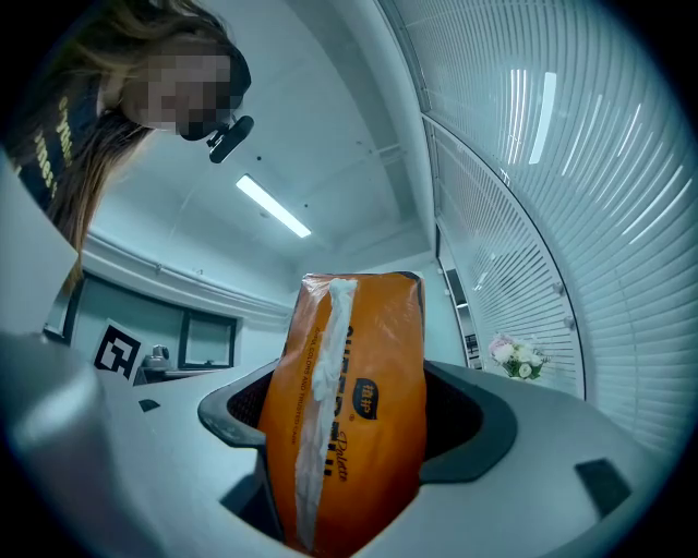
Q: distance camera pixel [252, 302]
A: Roughly 2.58 metres.
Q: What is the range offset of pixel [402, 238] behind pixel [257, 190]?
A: Roughly 1.36 metres.
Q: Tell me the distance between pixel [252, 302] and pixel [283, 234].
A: Roughly 1.46 metres.
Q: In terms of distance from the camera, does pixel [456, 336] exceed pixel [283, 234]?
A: No.
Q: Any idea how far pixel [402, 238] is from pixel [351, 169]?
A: Roughly 1.52 metres.
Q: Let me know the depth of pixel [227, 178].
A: Roughly 1.85 metres.
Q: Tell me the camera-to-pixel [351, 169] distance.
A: Roughly 2.16 metres.
